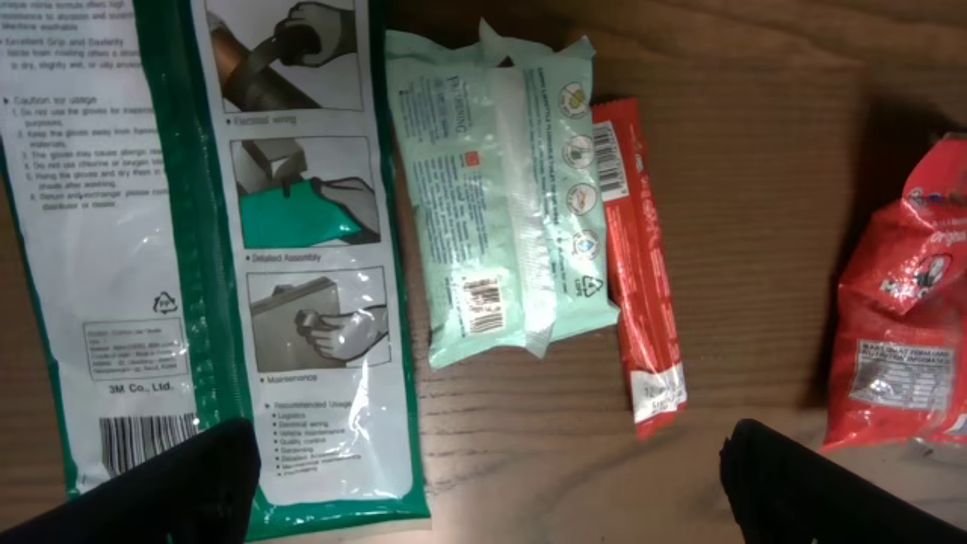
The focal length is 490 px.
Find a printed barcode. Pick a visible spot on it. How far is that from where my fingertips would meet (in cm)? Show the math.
Where the fingertips would meet: at (482, 446), depth ≈ 9.5 cm
Printed barcode: at (612, 180), depth ≈ 20.3 cm
Ahead = object depth − fingertip depth = 20.3 − 9.5 = 10.8 cm
Right of the fingertips ≈ 5.3 cm
Down from the fingertips ≈ -7.2 cm
Distance = √(ahead² + right² + down²) = √(10.8² + 5.3² + (-7.2)²) = 14.0 cm
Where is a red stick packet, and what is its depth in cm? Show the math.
Position in the image: (636, 254)
Edge pixels: (609, 101), (661, 425)
Size in the image = √((661 − 609)² + (425 − 101)²) = 328 px
True size ≈ 15.4 cm
Distance from the camera = focal length × true size ÷ size in the image = 490 × 15.4 ÷ 328 = 23.0 cm
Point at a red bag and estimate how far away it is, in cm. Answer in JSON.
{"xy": [898, 378], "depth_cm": 23.6}
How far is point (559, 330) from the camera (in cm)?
21.2
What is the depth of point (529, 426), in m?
0.232
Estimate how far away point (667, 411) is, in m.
0.237
